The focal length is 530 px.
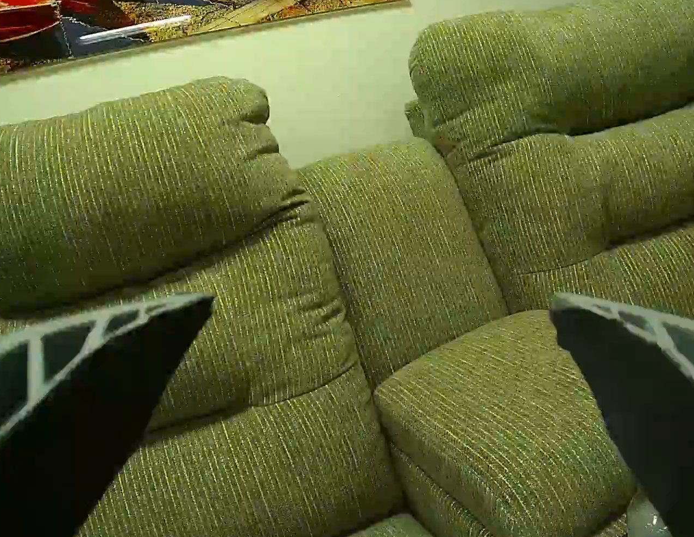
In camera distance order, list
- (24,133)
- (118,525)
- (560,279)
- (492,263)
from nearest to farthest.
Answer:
(118,525), (24,133), (560,279), (492,263)

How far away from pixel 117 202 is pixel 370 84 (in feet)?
2.322

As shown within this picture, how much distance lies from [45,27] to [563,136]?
1012 mm

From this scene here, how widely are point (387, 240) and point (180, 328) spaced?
31.13 inches

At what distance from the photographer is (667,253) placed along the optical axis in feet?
2.744

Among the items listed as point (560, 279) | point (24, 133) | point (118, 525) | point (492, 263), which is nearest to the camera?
point (118, 525)

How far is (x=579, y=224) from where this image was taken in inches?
33.09

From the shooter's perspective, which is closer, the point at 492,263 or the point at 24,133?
the point at 24,133

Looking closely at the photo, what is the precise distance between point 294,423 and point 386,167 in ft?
1.508

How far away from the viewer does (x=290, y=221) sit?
77.0 cm

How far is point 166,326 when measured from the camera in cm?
10.1

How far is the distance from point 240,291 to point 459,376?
304 mm

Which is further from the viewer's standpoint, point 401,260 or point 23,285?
point 401,260

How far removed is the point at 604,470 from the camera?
491 mm

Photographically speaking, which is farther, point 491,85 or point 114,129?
point 491,85

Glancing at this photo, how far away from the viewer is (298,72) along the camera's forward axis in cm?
112.6

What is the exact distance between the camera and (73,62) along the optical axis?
3.222 feet

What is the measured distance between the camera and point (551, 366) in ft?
2.038

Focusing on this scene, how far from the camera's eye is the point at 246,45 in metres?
1.080

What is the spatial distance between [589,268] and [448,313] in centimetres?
24.3

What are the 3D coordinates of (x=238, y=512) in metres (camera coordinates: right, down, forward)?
(-0.129, 0.294, 0.662)

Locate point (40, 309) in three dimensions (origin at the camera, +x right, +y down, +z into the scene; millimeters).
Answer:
(-395, 61, 684)

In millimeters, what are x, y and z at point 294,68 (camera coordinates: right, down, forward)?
(-122, -435, 1121)
